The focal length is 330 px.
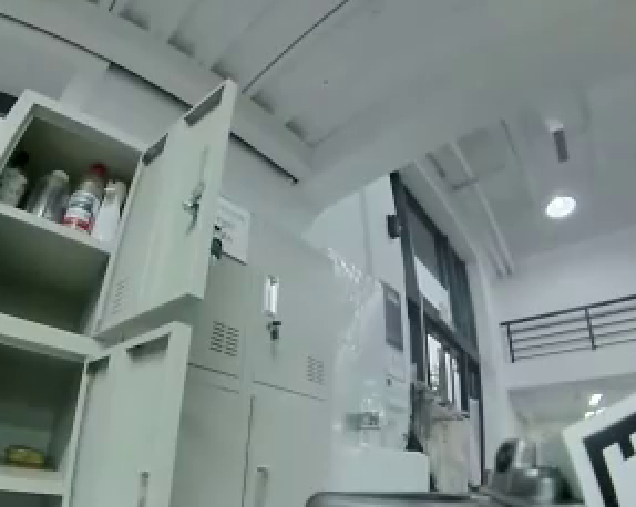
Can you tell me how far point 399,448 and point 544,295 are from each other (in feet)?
17.114

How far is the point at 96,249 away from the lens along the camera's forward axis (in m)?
0.570

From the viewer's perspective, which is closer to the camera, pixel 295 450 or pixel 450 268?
pixel 295 450

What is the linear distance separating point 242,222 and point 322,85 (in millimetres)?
1217

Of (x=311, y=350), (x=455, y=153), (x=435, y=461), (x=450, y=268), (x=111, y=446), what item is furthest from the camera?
(x=450, y=268)

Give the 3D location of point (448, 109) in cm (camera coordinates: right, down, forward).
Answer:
(57.5, -64.5, 153.9)

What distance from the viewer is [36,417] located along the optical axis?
1.817ft

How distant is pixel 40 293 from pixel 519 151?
5.495 m

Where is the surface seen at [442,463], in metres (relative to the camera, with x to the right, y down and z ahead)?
(1.047, 1.532, 2.258)

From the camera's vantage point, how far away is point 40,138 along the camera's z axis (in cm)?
57.7

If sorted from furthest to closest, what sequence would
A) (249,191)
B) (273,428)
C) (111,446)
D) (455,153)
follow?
(455,153) > (249,191) > (273,428) > (111,446)

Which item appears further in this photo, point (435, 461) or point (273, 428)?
point (435, 461)

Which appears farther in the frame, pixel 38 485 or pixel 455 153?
pixel 455 153

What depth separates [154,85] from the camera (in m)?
1.469

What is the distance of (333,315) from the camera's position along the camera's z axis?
984mm

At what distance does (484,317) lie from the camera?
18.430 ft

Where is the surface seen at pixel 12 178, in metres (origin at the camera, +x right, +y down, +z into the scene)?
(-0.565, -0.196, 0.512)

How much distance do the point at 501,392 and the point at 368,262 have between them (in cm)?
433.5

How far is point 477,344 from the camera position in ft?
17.854

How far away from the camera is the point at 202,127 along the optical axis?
581mm

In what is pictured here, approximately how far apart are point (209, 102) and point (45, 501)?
3.018 ft

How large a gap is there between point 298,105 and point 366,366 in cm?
138.1

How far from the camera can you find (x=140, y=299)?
0.401m
